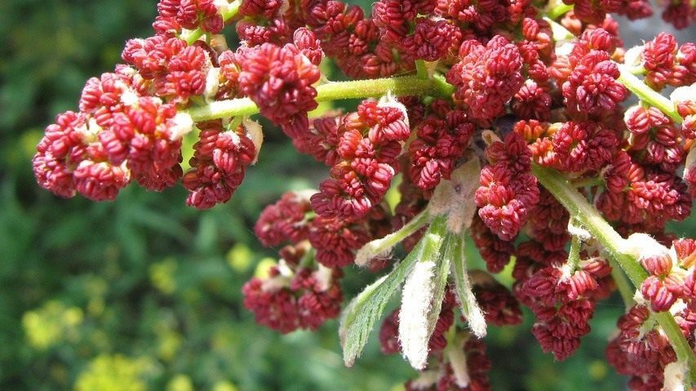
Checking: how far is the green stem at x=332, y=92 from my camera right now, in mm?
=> ~116 millimeters
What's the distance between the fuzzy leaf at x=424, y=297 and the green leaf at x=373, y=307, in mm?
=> ~8 millimeters
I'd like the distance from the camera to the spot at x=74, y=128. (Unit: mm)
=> ~109 millimeters
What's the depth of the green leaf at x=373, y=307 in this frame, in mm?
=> ~124 millimeters
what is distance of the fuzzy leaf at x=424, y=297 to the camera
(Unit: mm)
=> ~118 millimeters
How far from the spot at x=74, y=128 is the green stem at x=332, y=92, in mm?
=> ~25 millimeters
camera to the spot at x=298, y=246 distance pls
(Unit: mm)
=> ~141 millimeters
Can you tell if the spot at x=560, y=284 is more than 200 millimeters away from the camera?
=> No
